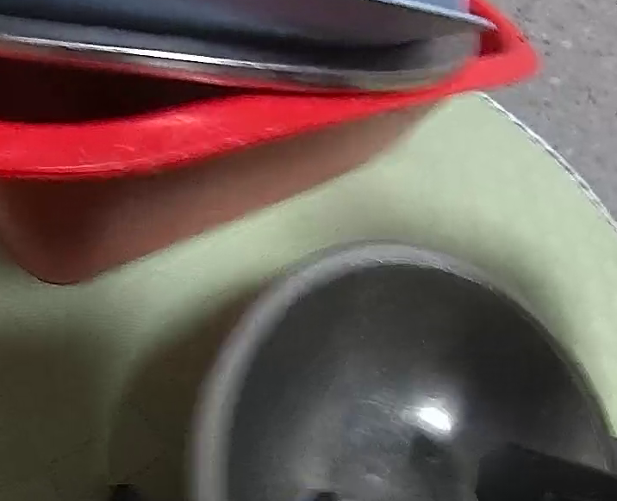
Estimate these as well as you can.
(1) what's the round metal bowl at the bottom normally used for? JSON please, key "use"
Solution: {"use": "holding or mixing food"}
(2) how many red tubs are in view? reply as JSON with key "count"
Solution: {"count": 1}
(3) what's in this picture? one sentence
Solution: A red plastic tub with a metal item resting in it and a shiny round metal bowl sit on a pale green surface with a curved edge, with grey floor or ground beyond.
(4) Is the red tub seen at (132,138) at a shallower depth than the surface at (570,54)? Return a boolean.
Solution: true
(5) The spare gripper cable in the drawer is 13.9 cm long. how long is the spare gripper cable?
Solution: The spare gripper cable is 13.9 cm long.
